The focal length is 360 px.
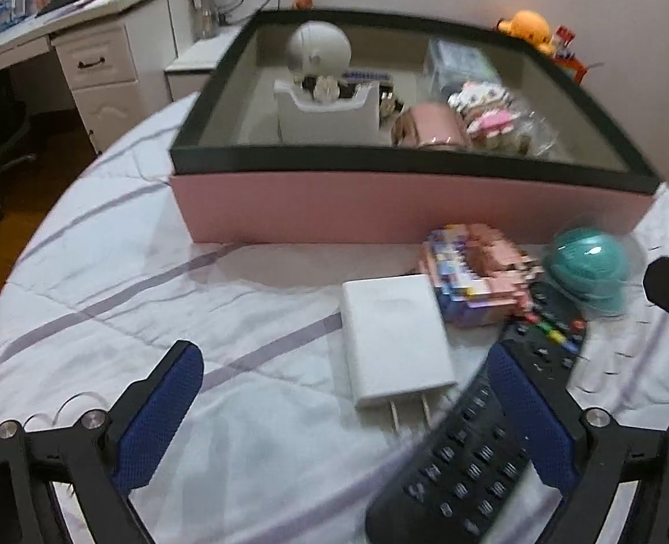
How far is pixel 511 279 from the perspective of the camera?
14.6 centimetres

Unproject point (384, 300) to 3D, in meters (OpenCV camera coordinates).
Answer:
(0.020, 0.011, 0.142)

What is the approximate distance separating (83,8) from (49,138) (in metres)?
1.202

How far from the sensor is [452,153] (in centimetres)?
13.9

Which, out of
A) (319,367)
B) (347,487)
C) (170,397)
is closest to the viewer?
(170,397)

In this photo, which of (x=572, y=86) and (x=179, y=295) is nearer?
(x=179, y=295)

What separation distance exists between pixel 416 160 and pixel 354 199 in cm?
3.3

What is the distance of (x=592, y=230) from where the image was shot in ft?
0.529

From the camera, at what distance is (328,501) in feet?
0.366

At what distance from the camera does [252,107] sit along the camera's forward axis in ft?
0.819

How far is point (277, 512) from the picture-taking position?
0.108 meters

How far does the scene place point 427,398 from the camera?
133 millimetres

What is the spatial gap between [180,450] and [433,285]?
12.6 centimetres

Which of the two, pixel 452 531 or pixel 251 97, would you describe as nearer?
pixel 452 531

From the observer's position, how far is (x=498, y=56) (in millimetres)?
291

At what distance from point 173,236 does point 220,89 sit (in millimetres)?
97

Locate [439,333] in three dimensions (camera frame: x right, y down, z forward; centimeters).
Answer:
(4.1, 2.5, 13.5)

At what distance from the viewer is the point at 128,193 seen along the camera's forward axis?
195 mm

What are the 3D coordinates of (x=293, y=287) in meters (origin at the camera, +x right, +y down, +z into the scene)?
(-0.019, 0.007, 0.165)

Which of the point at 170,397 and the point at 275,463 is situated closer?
the point at 170,397

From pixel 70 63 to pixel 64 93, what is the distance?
102.2 cm

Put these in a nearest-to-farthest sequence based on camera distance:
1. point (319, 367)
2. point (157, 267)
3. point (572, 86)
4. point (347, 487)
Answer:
point (347, 487), point (319, 367), point (157, 267), point (572, 86)

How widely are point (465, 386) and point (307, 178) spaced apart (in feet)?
0.367
